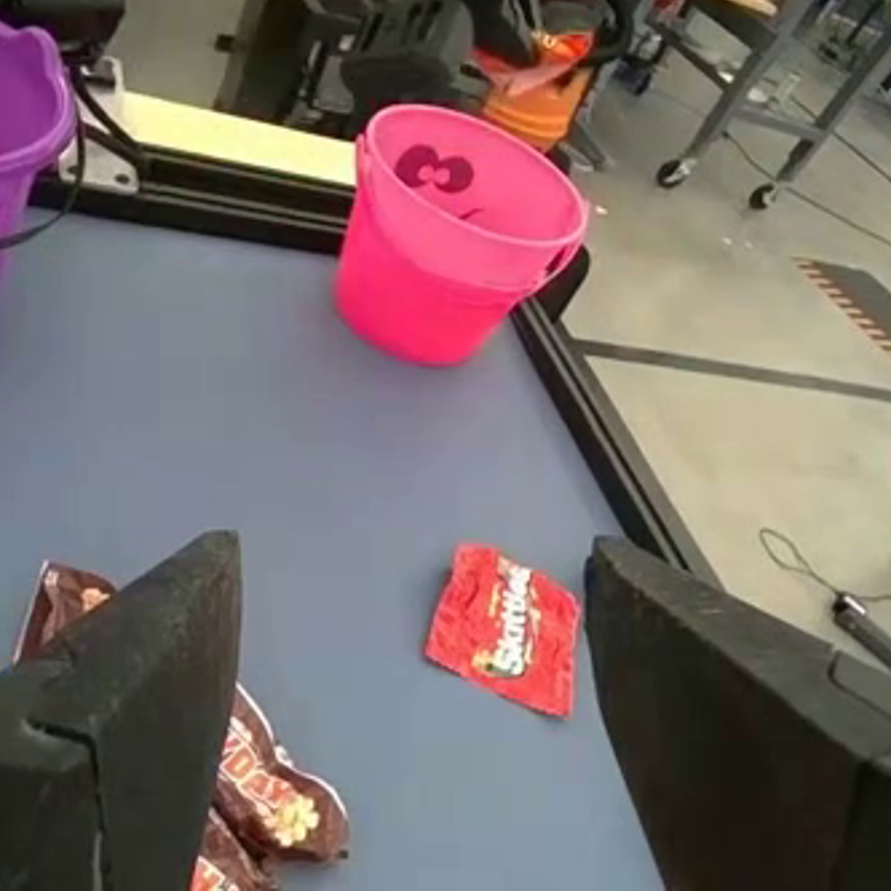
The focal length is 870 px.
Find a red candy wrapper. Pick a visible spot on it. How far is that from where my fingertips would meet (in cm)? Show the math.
Where the fingertips would meet: pixel (422, 563), depth ≈ 10.9 cm
Red candy wrapper: pixel (501, 638), depth ≈ 41.8 cm
Forward = object depth − fingertip depth = 41.8 − 10.9 = 30.9 cm
Right of the fingertips ≈ 6.8 cm
Down from the fingertips ≈ 8.9 cm
Straight-line distance = √(forward² + right² + down²) = √(30.9² + 6.8² + 8.9²) = 32.9 cm
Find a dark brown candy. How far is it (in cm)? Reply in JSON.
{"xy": [282, 806], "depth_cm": 30.9}
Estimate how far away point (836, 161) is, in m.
4.847
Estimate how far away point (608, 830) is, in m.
0.373
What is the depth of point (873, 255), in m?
3.878
